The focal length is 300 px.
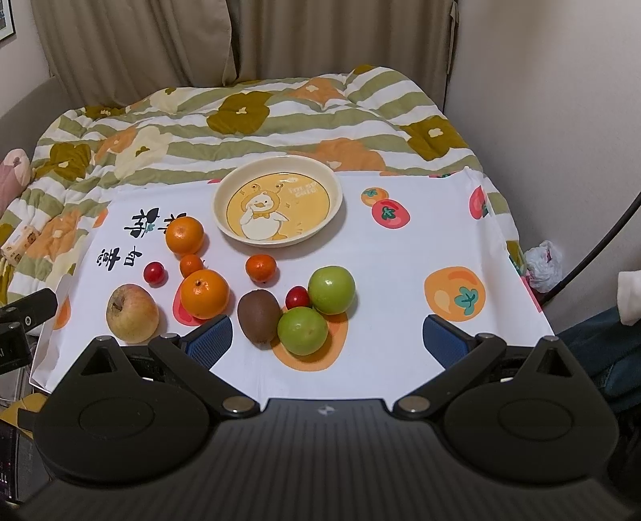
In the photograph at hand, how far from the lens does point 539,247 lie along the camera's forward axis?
0.74m

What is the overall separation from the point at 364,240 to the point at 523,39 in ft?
3.08

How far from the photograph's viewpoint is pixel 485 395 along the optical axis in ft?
0.18

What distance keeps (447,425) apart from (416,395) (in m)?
0.01

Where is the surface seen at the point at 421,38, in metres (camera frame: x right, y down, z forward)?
(0.470, -1.015, 1.135)

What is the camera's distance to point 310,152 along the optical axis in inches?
33.93

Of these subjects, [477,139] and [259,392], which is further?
[477,139]

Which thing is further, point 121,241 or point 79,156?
point 79,156

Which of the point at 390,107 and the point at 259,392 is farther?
the point at 390,107

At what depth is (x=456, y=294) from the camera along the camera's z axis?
14.37 inches

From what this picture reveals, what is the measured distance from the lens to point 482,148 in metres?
1.10

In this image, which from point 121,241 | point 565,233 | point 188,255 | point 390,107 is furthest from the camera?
point 390,107

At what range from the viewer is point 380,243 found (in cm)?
42.1

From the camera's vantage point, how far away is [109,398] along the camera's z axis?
0.159 ft

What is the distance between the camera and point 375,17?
41.88 inches

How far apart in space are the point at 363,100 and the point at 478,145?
533 millimetres

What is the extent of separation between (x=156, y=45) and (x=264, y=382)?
1.51 meters

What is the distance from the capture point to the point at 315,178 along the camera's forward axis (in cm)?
49.5

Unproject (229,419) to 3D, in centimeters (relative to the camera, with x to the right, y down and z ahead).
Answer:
(-2.0, 3.7, 5.4)

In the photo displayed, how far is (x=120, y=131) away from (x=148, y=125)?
0.669ft

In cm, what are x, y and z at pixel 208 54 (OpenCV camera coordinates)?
(-51.2, -85.0, 104.0)

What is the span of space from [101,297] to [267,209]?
305 millimetres

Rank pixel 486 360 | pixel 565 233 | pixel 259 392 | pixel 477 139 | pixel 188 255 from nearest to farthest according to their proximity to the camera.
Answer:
pixel 486 360 → pixel 259 392 → pixel 188 255 → pixel 565 233 → pixel 477 139
